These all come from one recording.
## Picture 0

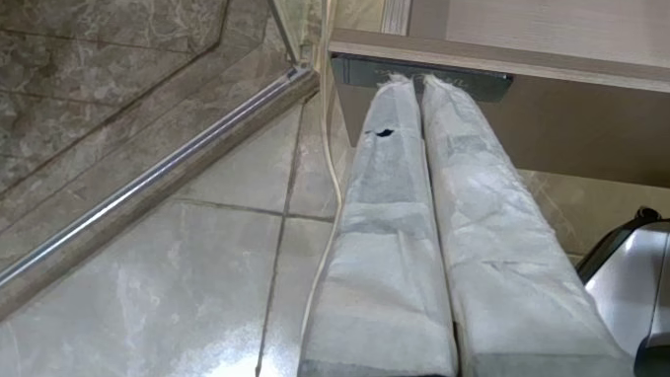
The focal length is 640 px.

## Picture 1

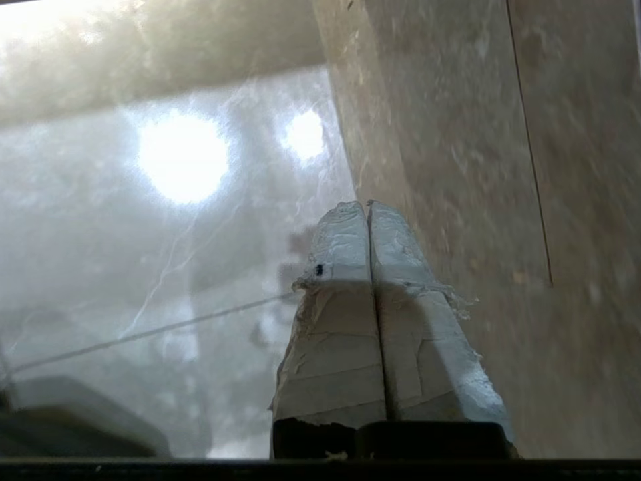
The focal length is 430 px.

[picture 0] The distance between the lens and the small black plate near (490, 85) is 13.7 inches.
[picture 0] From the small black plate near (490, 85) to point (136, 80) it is 23.4 inches.
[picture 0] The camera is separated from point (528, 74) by 13.1 inches.
